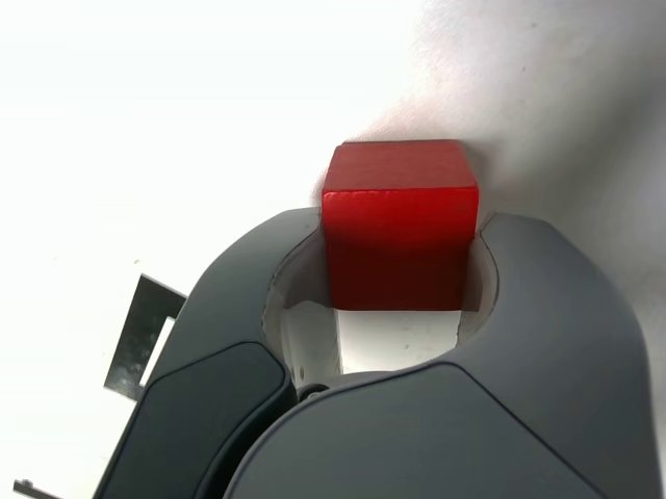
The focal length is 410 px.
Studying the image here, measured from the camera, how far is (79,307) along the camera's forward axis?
20.6cm

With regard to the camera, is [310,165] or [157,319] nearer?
[310,165]

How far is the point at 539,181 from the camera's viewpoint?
5.45 inches

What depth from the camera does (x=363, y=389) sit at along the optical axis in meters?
0.06

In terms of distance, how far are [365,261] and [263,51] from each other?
7.7 centimetres

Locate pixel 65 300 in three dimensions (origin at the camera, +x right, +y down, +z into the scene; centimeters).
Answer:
(-13.5, 2.6, 20.6)

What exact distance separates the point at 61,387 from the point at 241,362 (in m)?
0.24

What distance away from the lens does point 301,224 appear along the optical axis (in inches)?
4.40

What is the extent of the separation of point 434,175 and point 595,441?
70mm

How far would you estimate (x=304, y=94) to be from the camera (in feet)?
0.45

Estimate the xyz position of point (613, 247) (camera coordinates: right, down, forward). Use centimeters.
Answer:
(10.3, -0.1, 14.7)

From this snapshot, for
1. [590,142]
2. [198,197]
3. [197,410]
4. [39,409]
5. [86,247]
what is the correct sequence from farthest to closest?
[39,409] → [86,247] → [198,197] → [590,142] → [197,410]

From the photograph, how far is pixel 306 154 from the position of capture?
146 millimetres

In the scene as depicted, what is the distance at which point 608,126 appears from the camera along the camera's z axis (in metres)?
0.13

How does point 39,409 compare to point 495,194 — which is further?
point 39,409

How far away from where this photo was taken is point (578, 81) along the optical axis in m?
0.12

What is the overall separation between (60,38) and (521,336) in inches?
6.61
